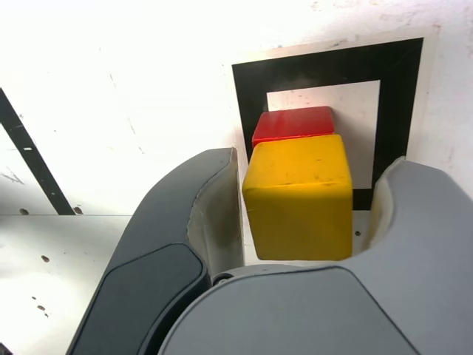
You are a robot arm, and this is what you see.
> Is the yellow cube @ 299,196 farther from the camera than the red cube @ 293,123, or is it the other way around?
the red cube
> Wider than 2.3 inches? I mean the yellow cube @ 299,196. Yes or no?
no
